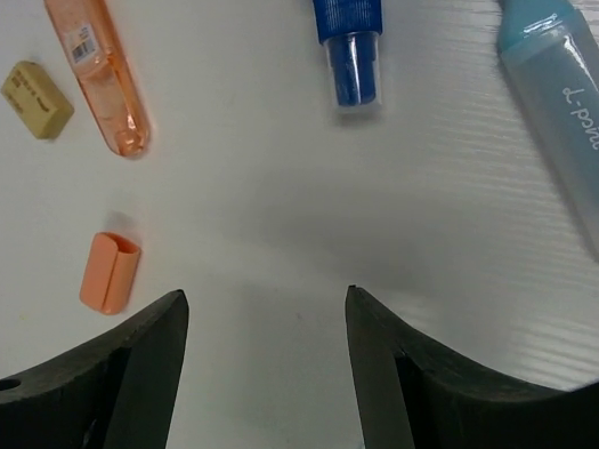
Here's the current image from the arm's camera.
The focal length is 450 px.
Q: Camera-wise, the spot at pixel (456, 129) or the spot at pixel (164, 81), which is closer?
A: The spot at pixel (456, 129).
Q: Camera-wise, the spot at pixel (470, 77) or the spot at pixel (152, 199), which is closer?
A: The spot at pixel (470, 77).
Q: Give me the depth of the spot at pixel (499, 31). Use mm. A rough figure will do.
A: Approximately 150 millimeters.
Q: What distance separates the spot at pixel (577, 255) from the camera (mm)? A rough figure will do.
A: Approximately 158 millimeters.
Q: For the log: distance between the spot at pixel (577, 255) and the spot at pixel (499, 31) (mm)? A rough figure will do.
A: Approximately 80 millimeters.
